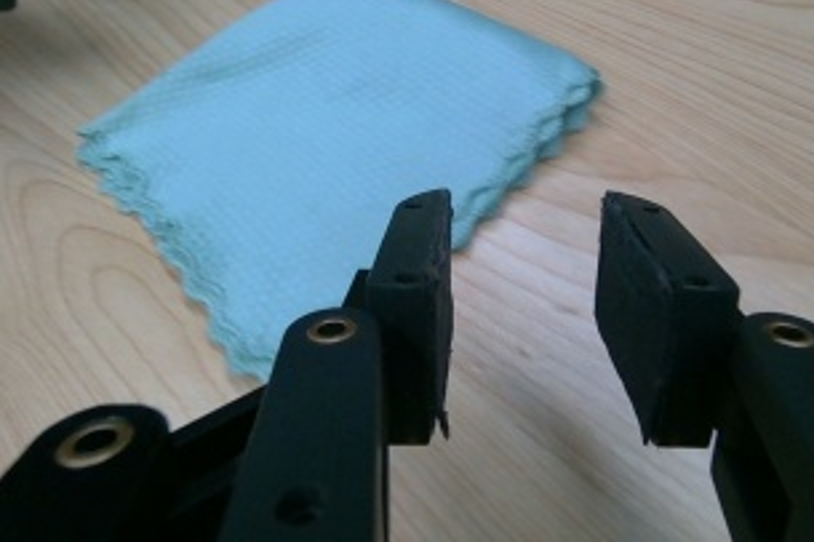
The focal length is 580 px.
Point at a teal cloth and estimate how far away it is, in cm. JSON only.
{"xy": [364, 97], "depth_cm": 19.5}
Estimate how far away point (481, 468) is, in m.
0.124
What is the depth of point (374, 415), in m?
0.061
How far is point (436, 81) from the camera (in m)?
0.190
